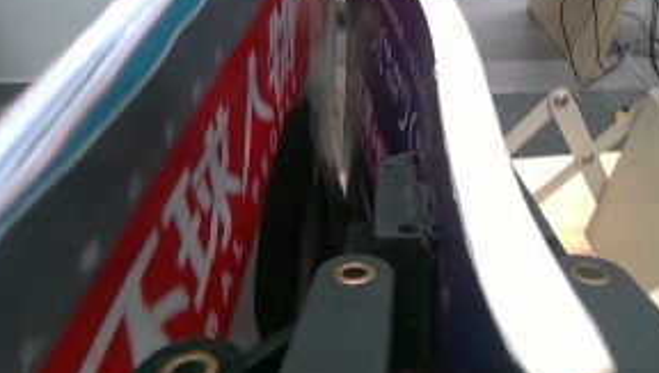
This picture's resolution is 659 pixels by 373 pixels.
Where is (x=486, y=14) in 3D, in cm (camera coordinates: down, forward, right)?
(-70.8, 195.5, 64.6)

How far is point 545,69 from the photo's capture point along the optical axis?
1.668m

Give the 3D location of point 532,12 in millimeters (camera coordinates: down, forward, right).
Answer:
(-717, 1930, 834)

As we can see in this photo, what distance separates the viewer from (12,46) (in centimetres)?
148.0

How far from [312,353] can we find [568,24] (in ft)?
5.830

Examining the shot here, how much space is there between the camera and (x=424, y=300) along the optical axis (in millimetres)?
80

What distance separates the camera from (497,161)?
0.072 meters

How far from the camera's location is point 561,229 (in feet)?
1.284

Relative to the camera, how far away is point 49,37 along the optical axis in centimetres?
146.0

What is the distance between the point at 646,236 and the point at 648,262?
16 mm

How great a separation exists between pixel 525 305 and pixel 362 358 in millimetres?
20

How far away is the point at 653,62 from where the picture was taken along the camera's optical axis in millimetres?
1647

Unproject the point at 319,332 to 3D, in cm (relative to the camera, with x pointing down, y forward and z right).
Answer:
(1.8, 6.3, -0.1)

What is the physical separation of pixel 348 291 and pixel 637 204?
0.295 meters

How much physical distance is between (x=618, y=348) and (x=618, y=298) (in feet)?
0.037

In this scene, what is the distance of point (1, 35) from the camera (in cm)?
145.3

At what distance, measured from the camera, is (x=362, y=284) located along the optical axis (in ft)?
0.232
